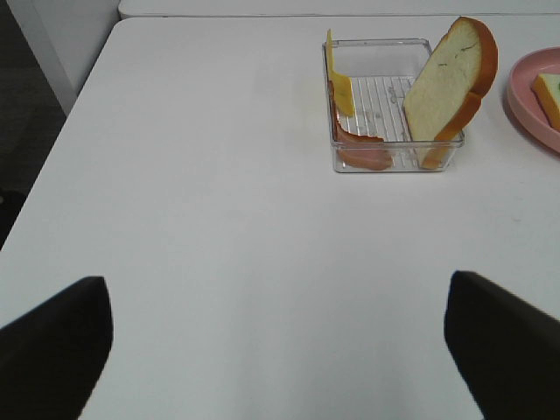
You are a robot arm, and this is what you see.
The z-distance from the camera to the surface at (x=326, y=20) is 67.5 cm.
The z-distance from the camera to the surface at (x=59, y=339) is 9.4 cm.
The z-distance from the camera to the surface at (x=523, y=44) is 62.4 cm.
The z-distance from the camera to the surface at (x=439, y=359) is 34.4 cm.
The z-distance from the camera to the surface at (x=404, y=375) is 33.6 cm.
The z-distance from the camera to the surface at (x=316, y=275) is 39.3 cm.
